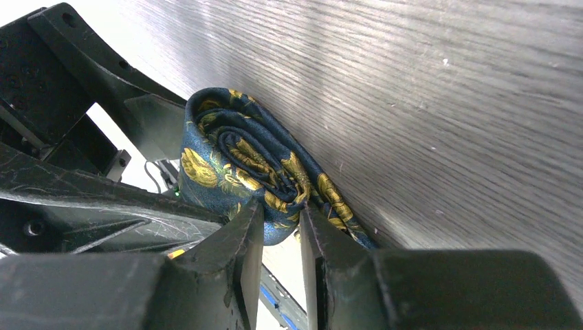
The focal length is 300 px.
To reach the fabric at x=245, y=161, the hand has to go left.
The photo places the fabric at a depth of 13.7 cm.
